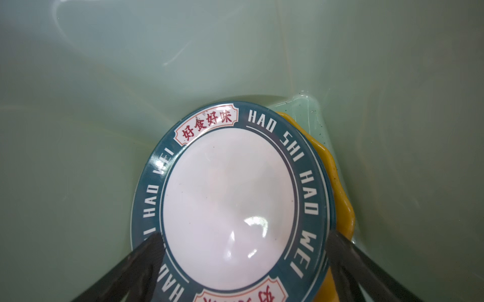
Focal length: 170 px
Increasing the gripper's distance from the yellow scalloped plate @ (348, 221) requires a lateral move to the left.
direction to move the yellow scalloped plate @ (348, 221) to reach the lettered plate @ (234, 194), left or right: left
